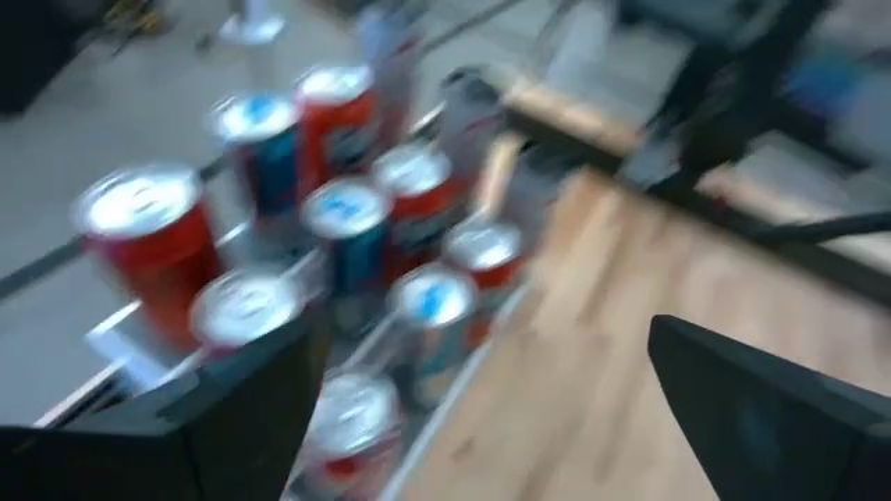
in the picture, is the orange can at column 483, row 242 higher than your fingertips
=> Yes.
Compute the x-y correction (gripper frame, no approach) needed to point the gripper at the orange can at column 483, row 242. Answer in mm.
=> Right 17 mm; down 60 mm.
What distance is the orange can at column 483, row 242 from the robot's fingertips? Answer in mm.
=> About 257 mm.
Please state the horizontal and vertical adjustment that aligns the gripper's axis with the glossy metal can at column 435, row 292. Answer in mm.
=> Left 21 mm; down 76 mm.
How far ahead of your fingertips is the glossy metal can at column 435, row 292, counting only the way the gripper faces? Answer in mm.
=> About 188 mm.
